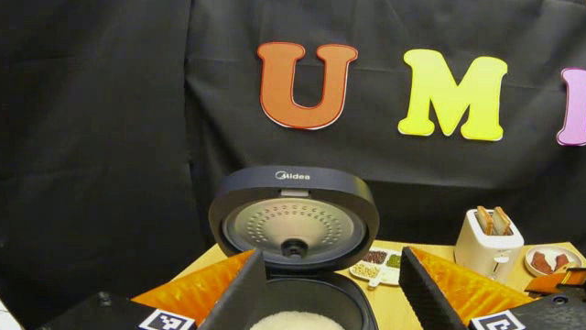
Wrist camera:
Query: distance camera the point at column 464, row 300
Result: approx. 88 millimetres
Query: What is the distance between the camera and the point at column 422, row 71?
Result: approx. 777 millimetres
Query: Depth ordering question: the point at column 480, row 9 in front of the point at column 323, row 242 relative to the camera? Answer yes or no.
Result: no
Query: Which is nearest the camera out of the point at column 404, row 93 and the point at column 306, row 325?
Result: the point at column 306, row 325
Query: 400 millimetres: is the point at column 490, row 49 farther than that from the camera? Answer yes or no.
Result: yes
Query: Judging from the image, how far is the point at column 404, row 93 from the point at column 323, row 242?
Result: approx. 615 millimetres
